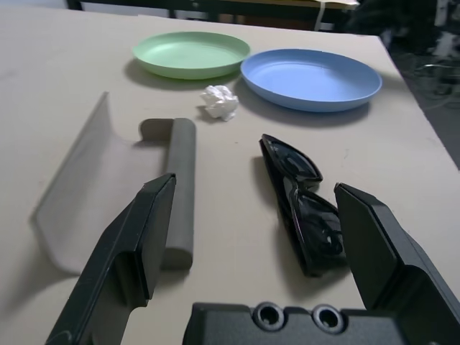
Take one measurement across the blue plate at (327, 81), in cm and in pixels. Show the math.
True size ≈ 18.9 cm
Edge pixels: (242, 73), (379, 87)
Size in the image = √((379 - 242)² + (87 - 73)²) = 138 px
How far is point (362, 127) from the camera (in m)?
0.345
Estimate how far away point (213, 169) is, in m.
0.277
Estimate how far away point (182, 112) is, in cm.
35.9
